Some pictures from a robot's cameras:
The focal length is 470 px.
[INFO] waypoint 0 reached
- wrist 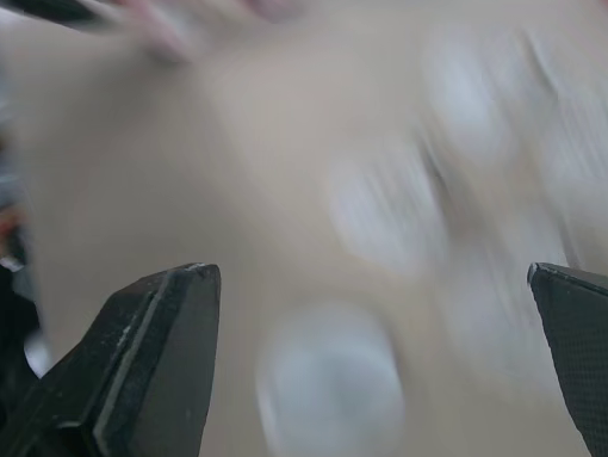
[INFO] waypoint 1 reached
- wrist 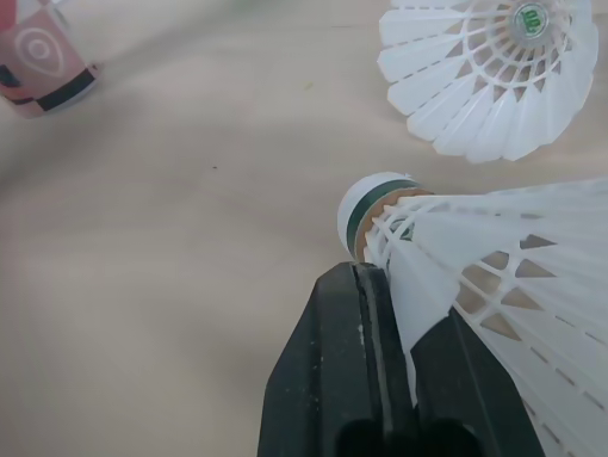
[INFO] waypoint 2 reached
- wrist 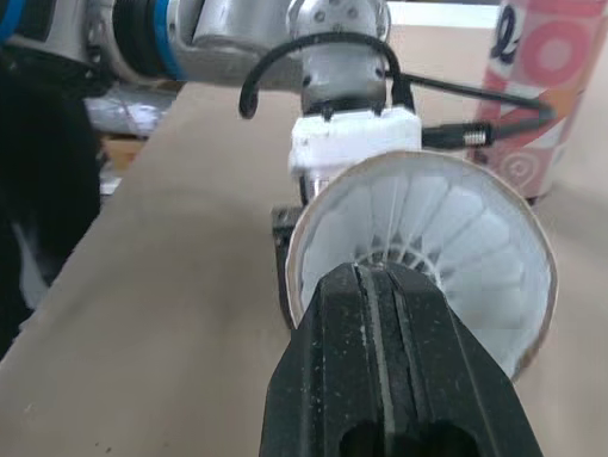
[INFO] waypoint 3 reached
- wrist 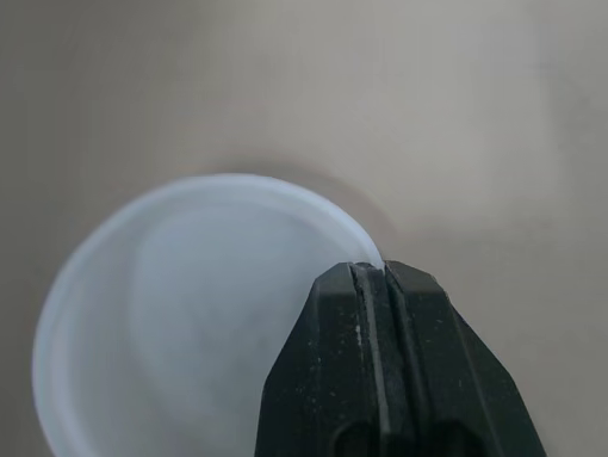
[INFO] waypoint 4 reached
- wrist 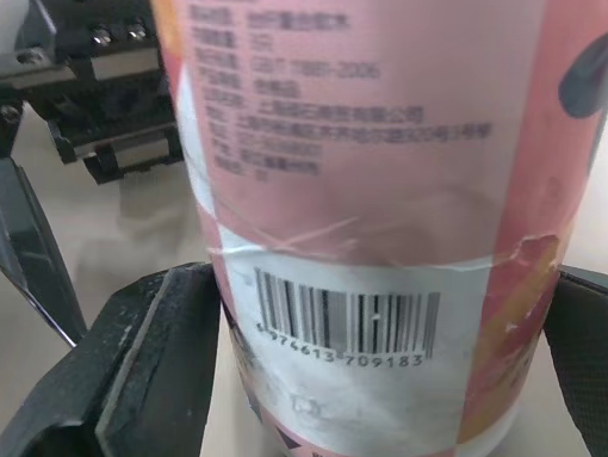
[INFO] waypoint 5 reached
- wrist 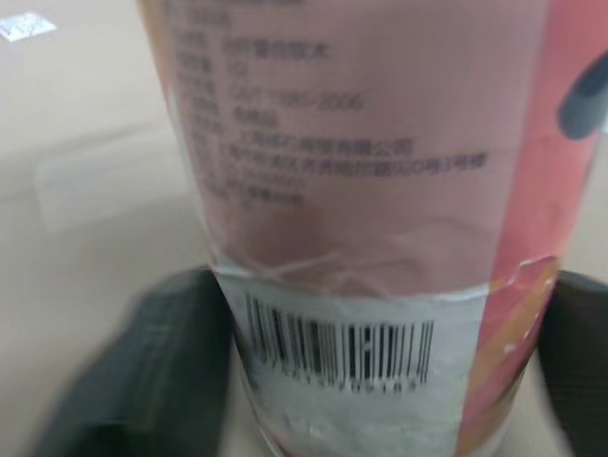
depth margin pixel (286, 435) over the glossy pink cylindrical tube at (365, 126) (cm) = 3
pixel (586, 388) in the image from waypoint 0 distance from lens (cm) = 8
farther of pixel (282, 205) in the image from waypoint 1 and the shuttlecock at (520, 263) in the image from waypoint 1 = pixel (282, 205) in the image from waypoint 1
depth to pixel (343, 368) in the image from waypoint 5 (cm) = 6
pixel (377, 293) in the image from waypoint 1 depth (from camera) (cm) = 8
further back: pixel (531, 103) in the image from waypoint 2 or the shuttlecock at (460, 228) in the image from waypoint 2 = pixel (531, 103) in the image from waypoint 2
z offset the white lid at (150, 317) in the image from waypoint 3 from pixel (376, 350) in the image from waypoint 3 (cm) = 4
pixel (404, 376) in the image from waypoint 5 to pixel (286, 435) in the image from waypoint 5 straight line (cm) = 3
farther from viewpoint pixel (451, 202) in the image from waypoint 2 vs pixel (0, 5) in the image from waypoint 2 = pixel (0, 5) in the image from waypoint 2
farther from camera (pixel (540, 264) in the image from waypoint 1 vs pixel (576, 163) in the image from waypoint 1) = pixel (576, 163) in the image from waypoint 1
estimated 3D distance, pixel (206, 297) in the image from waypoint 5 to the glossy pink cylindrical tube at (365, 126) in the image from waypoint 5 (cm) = 4
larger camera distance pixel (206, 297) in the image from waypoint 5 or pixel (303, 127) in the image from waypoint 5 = pixel (206, 297) in the image from waypoint 5
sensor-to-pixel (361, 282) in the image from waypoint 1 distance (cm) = 8
